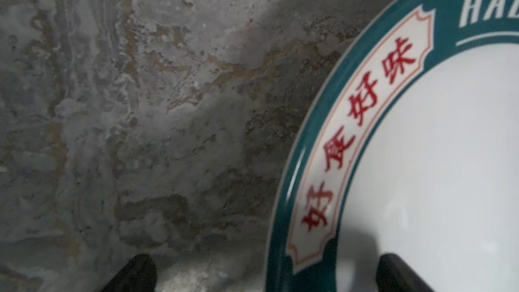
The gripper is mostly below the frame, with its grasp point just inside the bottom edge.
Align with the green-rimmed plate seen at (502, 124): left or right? Right
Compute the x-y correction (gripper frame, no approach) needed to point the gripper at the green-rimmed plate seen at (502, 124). 0.088 m to the right, 0.030 m up
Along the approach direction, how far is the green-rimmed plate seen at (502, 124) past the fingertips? 0.035 m
